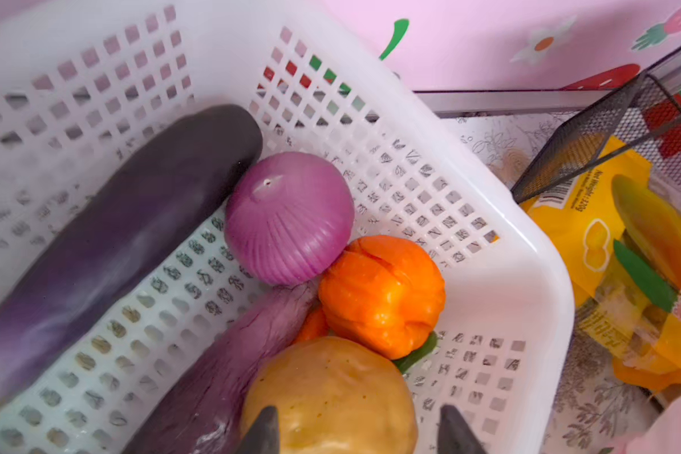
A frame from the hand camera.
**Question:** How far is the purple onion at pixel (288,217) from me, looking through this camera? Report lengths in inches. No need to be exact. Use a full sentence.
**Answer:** The camera is separated from the purple onion at pixel (288,217) by 8 in.

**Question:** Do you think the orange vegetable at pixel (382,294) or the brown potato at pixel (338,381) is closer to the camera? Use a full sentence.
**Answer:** Of the brown potato at pixel (338,381) and the orange vegetable at pixel (382,294), the one nearer the lens is the brown potato.

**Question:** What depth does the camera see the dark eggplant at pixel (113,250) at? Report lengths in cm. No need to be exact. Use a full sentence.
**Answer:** The z-distance from the camera to the dark eggplant at pixel (113,250) is 17 cm.

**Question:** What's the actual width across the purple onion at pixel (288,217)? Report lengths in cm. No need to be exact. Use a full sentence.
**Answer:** To grasp the purple onion at pixel (288,217), the gripper must open about 7 cm.

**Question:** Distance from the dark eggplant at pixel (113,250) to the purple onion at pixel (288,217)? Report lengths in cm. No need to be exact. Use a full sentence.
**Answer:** The segment joining the purple onion at pixel (288,217) and the dark eggplant at pixel (113,250) has a length of 8 cm.

